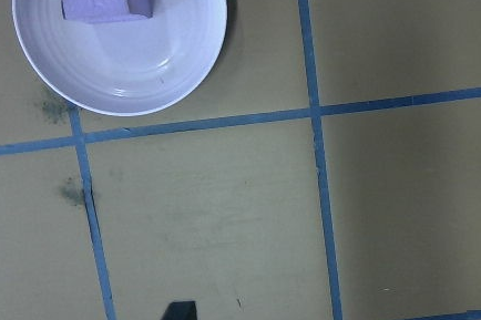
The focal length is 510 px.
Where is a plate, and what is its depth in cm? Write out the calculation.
Pixel: (128, 68)
Opposite edges: (12, 6), (226, 6)
Apparent span = 226 - 12 = 214 px
Physical span ≈ 19.6 cm
Depth = focal length * physical span / apparent span = 510 * 19.6 / 214 = 46.7 cm
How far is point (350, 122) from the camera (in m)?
0.514
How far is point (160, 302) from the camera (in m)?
0.542
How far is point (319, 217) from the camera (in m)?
0.529
